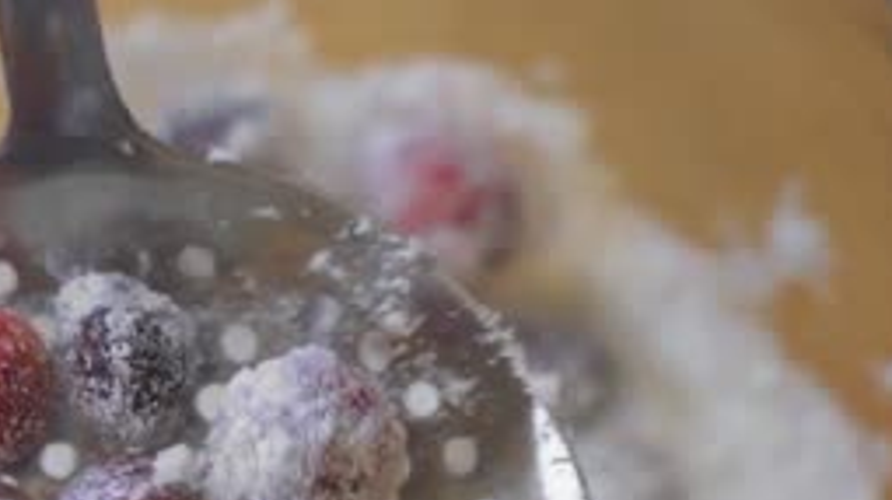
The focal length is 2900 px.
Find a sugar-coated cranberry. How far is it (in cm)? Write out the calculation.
Position in the image: (302, 452)
Edges: (204, 487), (400, 417)
Size in the image = √((400 - 204)² + (487 - 417)²) = 208 px
True size ≈ 2.0 cm
Distance = focal length · true size / size in the image = 2900 · 2.0 / 208 = 27.9 cm
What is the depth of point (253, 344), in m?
0.289
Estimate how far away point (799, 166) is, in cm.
33.1
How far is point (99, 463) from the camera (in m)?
0.288
